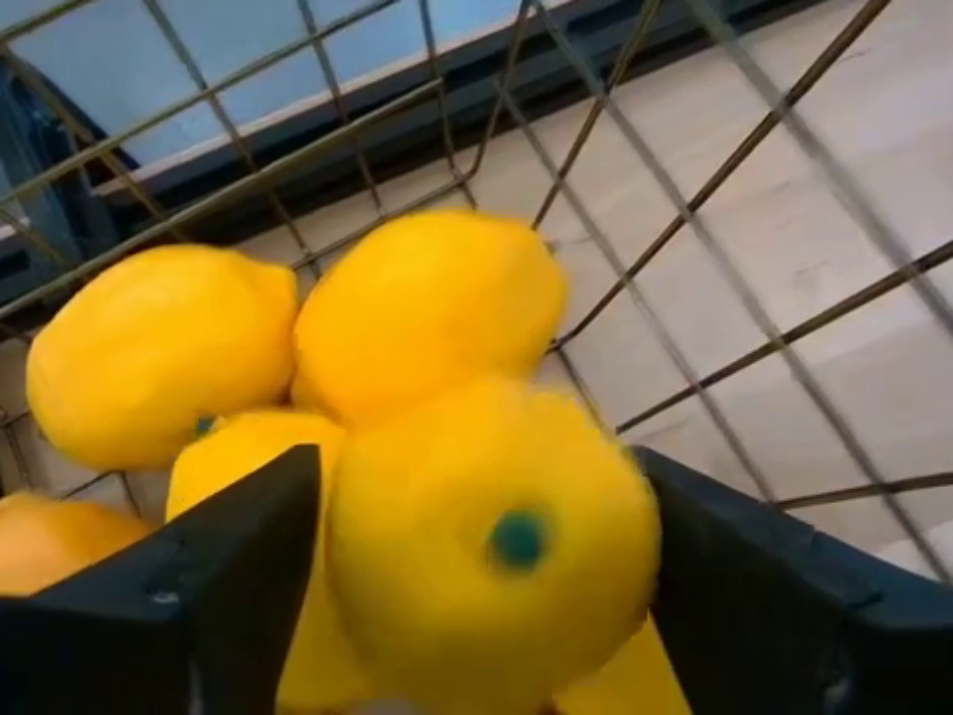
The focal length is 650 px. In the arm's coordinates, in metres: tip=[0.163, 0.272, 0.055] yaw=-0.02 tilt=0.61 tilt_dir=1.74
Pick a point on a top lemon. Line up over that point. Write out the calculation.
Top lemon: at (368, 557)
Where the gripper would land: (474, 475)
Offset right in the picture ≈ -0.012 m
Offset up in the picture ≈ -0.012 m
Picture right, in the arm's axes = (cos(yaw), sin(yaw)) = (cos(-0.02), sin(-0.02)) = (1.000, -0.020)
Picture up, in the arm's axes = (-sin(yaw), cos(yaw)) = (0.020, 1.000)
Move = offset right · picture right + offset up · picture up = -0.012 · (1.000, -0.020) + (-0.012) · (0.020, 1.000) = (-0.012, -0.012) m
Target = tip + move = (0.163, 0.272) + (-0.012, -0.012) = (0.151, 0.260) m
Distance to move = √((-0.012)² + (-0.012)²) = 0.017 m
Lined up already (within 0.02 m)? 0.017 < 0.02, so yes
